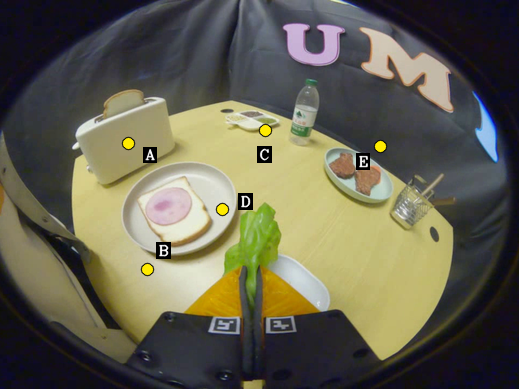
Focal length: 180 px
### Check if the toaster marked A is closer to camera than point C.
yes

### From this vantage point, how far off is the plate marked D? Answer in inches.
Maybe 11 inches.

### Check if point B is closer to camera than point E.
yes

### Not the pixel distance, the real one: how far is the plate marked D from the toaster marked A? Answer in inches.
About 10 inches apart.

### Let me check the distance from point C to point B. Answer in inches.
~21 inches

